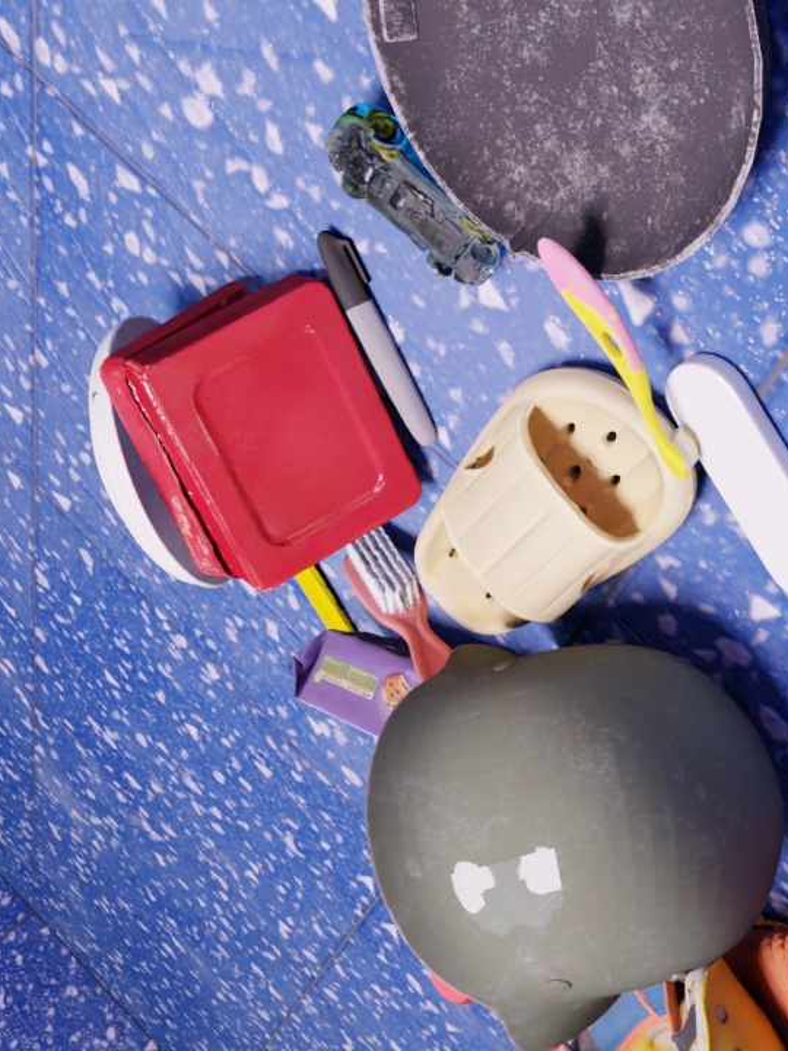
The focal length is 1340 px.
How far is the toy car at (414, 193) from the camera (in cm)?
66.0
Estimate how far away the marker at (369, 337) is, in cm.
76.9
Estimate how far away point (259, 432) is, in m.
0.735
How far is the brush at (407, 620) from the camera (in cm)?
83.5
